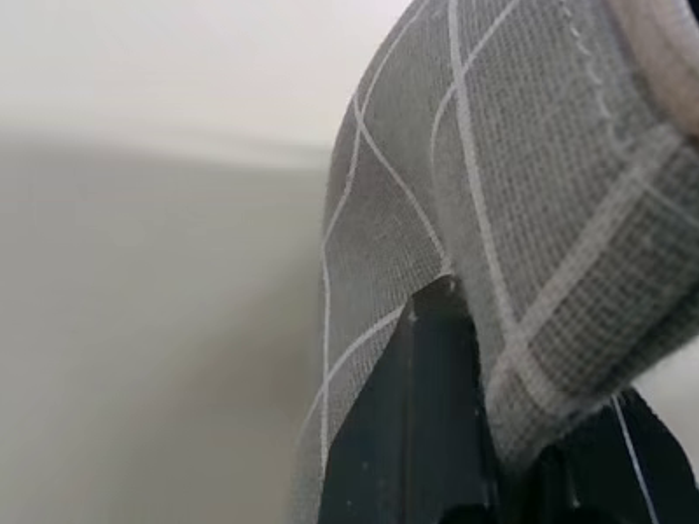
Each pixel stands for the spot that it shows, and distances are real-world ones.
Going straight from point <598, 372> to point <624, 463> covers 1 cm.
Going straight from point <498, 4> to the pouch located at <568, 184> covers 4 cm.
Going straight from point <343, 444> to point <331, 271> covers 8 cm.
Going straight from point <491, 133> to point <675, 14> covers 2 cm.
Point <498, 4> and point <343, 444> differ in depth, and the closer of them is point <343, 444>.
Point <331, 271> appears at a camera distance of 14 cm.
